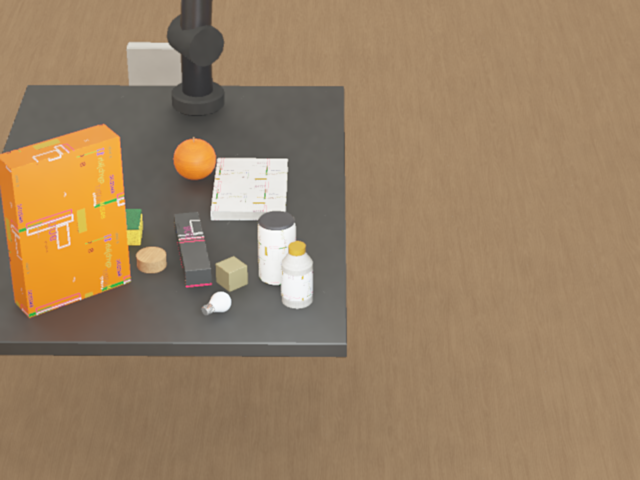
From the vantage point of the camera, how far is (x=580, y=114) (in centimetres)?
465.1

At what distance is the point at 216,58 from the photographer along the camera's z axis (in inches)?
129.04

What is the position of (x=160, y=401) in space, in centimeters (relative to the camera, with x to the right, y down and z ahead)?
(-35.8, 36.2, 347.6)

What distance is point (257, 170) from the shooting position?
308.1 centimetres

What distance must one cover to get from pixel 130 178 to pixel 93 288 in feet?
1.359

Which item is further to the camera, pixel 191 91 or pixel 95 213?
pixel 191 91

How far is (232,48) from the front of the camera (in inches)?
198.48

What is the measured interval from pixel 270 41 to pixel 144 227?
2.247 metres

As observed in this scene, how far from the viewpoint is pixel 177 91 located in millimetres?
3341

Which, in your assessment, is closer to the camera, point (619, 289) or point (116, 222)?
point (116, 222)

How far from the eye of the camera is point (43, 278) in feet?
8.735

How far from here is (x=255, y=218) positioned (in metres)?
2.959

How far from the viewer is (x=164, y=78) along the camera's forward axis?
14.149ft

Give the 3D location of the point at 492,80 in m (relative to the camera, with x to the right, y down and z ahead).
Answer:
(0.539, -0.499, 4.845)

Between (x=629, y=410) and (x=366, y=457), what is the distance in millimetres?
611

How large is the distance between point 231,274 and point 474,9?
109.96 inches

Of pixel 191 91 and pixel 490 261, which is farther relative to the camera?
pixel 490 261
